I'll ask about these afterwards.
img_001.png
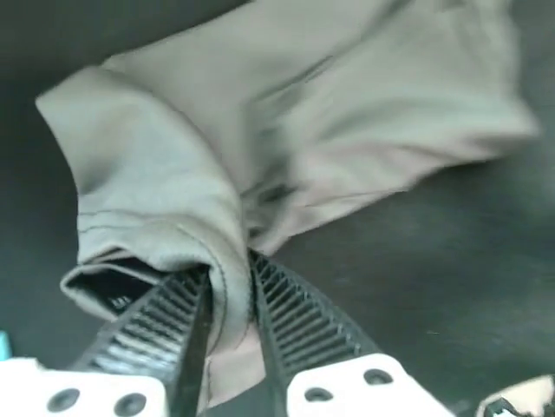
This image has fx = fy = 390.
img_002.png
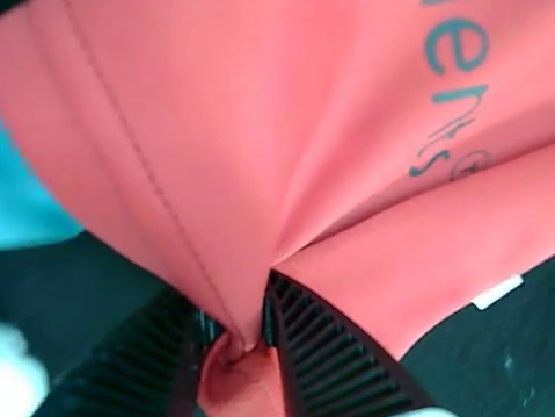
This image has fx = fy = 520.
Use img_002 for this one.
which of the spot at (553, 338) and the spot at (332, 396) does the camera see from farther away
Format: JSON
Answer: {"result": "spot at (553, 338)"}
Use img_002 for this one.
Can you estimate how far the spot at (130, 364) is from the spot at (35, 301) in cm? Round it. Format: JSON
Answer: {"result_cm": 9}
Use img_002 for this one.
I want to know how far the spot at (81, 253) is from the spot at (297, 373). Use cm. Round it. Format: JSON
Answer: {"result_cm": 10}
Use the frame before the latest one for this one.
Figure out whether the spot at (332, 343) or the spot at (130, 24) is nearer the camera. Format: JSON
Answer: {"result": "spot at (332, 343)"}
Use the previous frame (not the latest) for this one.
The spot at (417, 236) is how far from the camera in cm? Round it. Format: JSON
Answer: {"result_cm": 24}
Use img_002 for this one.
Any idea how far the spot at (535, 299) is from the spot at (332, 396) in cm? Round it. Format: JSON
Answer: {"result_cm": 16}
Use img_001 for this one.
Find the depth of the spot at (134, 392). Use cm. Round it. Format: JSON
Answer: {"result_cm": 7}
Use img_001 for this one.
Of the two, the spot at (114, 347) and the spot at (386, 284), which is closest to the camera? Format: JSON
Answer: {"result": "spot at (114, 347)"}
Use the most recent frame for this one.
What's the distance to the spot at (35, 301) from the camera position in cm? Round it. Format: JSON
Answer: {"result_cm": 17}
